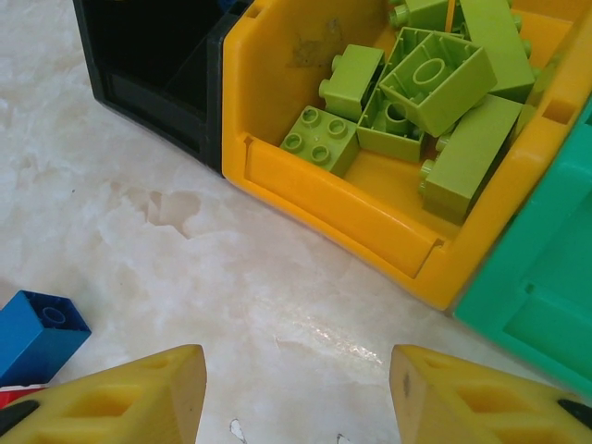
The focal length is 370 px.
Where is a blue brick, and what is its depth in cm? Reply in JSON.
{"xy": [43, 328], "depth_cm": 18.4}
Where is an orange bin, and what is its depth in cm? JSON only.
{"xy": [280, 48], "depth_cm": 16.1}
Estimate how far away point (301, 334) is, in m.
0.177
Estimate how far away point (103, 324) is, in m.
0.211
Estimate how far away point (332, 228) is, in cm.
15.2
